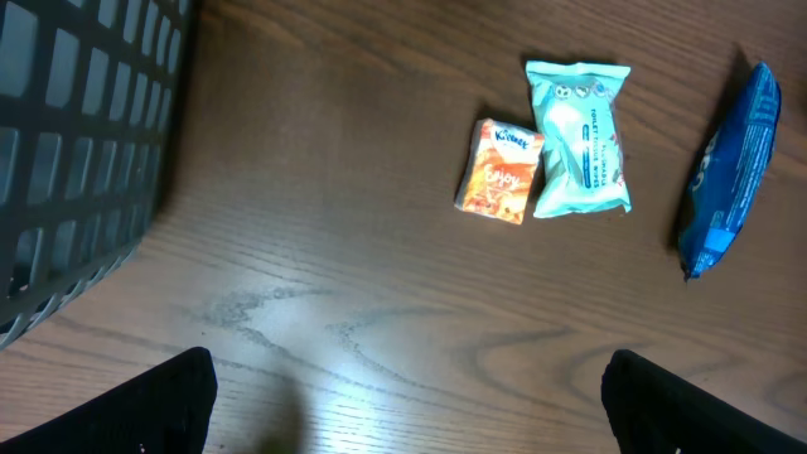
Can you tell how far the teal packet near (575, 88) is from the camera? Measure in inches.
12.2
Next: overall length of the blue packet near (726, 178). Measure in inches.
7.0
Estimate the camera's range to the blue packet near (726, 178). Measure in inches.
13.5
